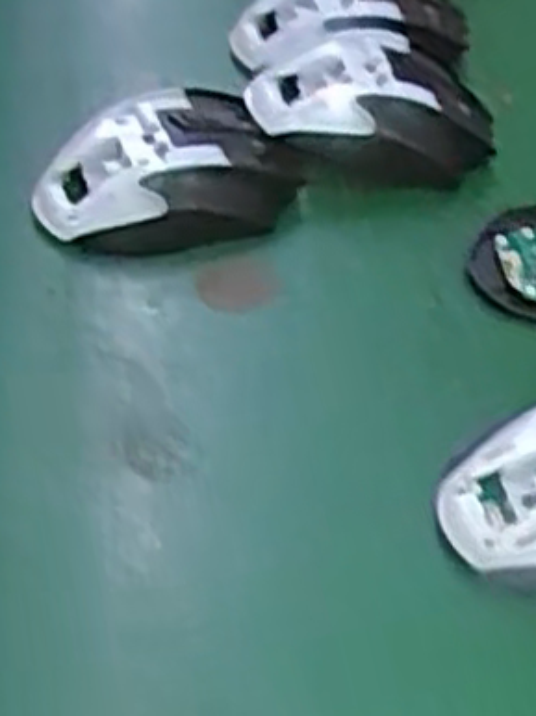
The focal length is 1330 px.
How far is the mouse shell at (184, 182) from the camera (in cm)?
57.5
